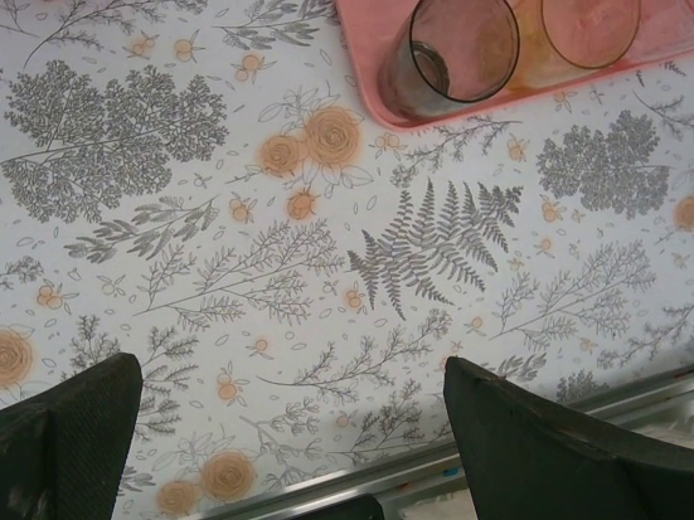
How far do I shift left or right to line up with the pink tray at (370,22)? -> 57 millimeters to the right.
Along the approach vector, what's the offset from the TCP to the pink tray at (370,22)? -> 311 millimeters.
